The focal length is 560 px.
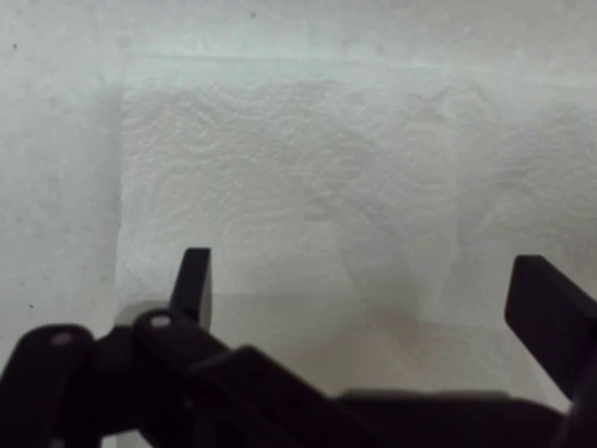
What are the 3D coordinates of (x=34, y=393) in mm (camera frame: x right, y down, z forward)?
(-44, 28, 90)

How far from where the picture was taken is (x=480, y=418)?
0.10 metres

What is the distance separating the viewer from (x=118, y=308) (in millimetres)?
234

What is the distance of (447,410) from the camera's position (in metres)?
0.10

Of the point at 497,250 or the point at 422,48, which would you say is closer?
the point at 422,48

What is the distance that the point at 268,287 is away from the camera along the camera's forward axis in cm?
22.8

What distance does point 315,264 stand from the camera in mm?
223

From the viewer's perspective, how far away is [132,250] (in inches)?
8.88

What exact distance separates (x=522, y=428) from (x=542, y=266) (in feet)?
0.23

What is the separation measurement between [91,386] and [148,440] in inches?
0.72

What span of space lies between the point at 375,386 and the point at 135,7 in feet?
0.59

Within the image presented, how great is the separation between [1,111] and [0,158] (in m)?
0.02

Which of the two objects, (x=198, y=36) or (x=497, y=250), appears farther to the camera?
(x=497, y=250)

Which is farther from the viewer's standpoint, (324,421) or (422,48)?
(422,48)

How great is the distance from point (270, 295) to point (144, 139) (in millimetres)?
81

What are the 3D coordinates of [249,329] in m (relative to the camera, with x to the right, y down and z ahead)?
(-0.021, 0.045, 0.235)

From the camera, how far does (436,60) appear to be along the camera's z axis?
7.81 inches

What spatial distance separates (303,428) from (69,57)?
0.555 feet

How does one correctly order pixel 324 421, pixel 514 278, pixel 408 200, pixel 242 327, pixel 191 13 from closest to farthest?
1. pixel 324 421
2. pixel 514 278
3. pixel 191 13
4. pixel 408 200
5. pixel 242 327

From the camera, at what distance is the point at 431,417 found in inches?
3.69

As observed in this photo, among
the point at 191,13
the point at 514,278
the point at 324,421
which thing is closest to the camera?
the point at 324,421

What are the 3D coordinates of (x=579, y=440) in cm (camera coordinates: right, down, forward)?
(3.8, 2.9, 7.9)

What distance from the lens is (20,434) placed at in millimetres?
82
